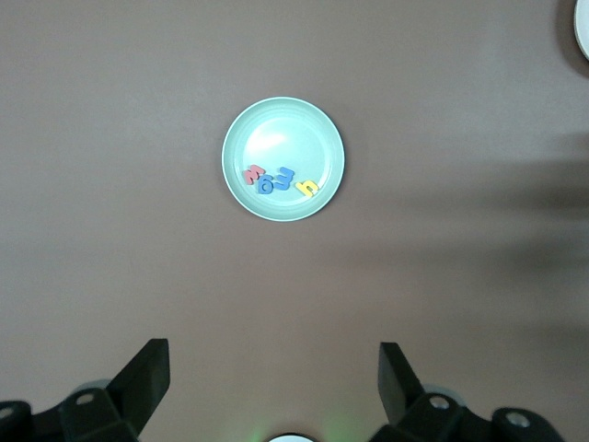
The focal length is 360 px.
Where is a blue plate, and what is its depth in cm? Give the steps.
Position in the image: (282, 158)
Edges: (282, 97), (282, 221)
Apparent size = 221 - 97 = 124 px
Real size: about 20.0 cm
Distance from the camera = focal length * real size / apparent size = 360 * 20.0 / 124 = 58.1 cm
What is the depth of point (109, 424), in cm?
8.8
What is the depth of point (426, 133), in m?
0.588
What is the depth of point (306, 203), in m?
0.605
